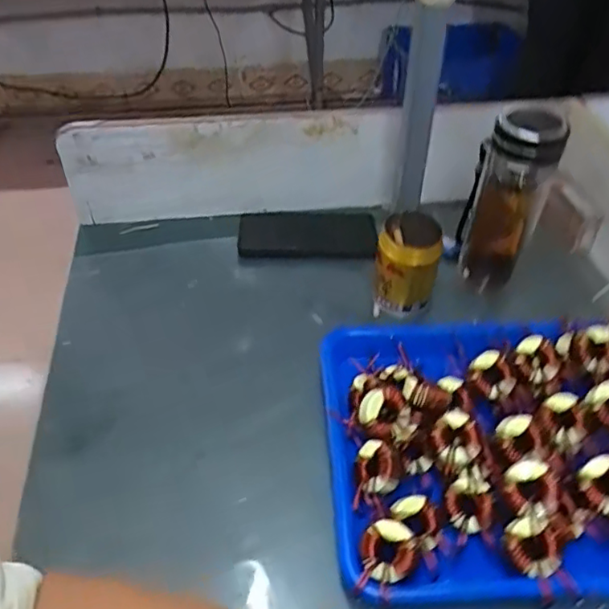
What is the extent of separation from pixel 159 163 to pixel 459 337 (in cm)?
40.1

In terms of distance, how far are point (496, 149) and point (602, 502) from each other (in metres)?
0.32

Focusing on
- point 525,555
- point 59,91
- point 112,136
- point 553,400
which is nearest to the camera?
point 525,555

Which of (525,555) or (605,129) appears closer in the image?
(525,555)

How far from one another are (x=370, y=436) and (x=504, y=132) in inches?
12.05

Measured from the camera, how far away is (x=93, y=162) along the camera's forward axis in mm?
680

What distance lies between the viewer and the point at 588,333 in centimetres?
53.9

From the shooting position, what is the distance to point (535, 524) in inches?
16.38

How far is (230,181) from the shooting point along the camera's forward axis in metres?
0.74

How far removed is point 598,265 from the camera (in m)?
0.71

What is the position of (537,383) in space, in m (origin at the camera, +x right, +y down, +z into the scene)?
(0.204, 0.069, 0.520)

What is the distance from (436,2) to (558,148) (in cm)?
17.8

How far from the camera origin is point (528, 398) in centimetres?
52.0

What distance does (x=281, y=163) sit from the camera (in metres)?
0.74

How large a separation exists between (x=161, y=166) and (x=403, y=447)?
1.446ft

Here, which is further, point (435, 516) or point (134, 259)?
point (134, 259)

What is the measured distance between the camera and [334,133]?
0.72m

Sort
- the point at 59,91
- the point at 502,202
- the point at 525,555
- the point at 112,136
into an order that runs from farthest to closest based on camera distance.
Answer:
the point at 59,91 > the point at 112,136 > the point at 502,202 > the point at 525,555

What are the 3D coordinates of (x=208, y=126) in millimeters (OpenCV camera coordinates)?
(-110, -204, 681)

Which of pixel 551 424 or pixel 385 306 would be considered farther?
pixel 385 306

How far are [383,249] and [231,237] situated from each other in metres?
0.21

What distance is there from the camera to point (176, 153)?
0.69m

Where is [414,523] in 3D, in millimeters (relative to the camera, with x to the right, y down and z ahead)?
(81, 160, 435)
